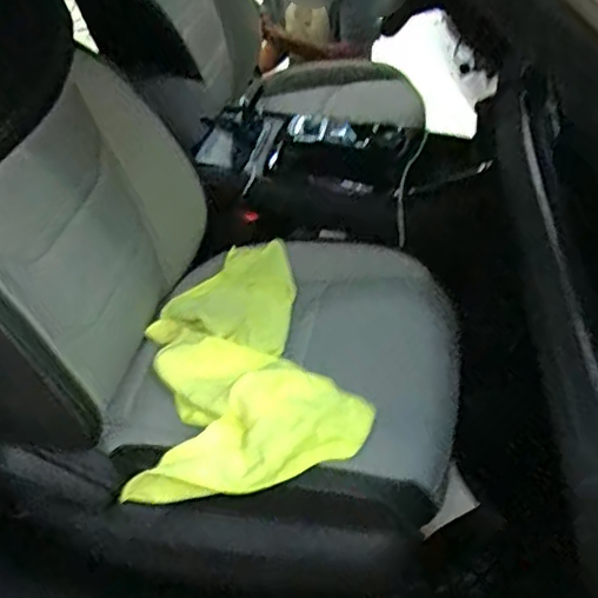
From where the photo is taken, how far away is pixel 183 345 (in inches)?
39.54

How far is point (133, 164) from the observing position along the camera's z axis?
3.306ft

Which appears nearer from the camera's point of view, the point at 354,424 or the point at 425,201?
the point at 354,424

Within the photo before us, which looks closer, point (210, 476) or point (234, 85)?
point (210, 476)

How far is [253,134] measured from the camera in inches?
49.10

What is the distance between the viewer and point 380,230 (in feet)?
3.829

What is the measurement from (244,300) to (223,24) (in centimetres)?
86.2

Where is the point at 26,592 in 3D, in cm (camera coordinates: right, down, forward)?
(-37.5, 40.4, 92.4)

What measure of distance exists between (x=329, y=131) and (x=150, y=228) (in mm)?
380

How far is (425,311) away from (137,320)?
464mm

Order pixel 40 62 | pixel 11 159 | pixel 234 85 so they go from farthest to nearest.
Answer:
1. pixel 234 85
2. pixel 11 159
3. pixel 40 62

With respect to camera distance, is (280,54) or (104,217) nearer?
(104,217)

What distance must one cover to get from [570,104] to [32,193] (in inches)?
28.14

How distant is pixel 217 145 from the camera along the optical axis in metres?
1.212

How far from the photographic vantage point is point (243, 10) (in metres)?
1.637

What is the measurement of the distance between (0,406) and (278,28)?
1.681 meters

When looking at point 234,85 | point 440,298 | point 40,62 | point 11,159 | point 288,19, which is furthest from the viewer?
point 288,19

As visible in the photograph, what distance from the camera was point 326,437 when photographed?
823 millimetres

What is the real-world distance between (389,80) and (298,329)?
85.7cm

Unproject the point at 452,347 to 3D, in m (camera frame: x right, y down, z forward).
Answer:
(0.248, 0.079, 1.121)

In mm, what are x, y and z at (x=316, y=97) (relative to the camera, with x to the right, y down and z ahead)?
(40, -473, 1631)

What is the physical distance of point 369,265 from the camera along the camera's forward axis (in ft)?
3.789

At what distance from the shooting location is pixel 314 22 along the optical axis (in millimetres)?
2117
